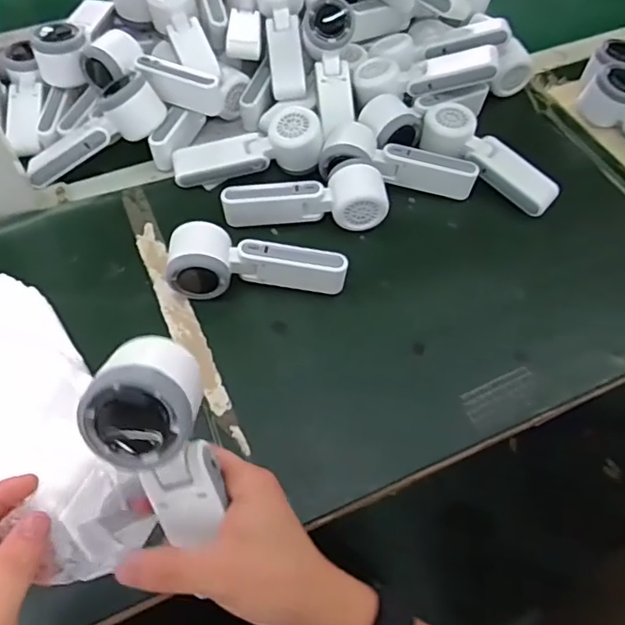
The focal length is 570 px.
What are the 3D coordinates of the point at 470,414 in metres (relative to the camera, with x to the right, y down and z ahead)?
(0.137, 0.088, 0.498)

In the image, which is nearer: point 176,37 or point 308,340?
point 308,340

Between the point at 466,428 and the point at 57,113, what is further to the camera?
the point at 57,113

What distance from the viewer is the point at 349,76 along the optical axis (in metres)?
0.659

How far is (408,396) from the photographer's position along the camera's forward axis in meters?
0.516

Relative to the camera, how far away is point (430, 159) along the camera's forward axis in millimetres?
609

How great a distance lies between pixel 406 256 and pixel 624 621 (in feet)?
1.889

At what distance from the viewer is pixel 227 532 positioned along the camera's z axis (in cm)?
33.3

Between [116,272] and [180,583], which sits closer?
[180,583]

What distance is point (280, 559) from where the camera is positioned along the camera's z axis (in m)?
0.337

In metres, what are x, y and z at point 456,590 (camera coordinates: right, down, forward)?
(0.282, 0.546, 1.134)

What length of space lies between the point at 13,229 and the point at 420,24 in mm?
557

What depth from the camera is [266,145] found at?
2.060 ft

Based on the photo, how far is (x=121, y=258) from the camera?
1.907 ft

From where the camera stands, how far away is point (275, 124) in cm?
61.7

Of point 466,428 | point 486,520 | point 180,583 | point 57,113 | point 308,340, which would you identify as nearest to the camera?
point 180,583

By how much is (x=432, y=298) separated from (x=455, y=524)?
0.764 metres

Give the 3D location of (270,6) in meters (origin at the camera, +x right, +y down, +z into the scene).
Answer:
(-0.050, -0.364, 0.675)

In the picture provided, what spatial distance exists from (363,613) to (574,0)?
40.33 inches

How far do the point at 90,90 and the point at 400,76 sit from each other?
1.194 feet

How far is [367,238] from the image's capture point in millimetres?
603

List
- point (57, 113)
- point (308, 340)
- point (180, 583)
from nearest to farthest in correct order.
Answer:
point (180, 583), point (308, 340), point (57, 113)

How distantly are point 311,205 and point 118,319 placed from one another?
224 millimetres
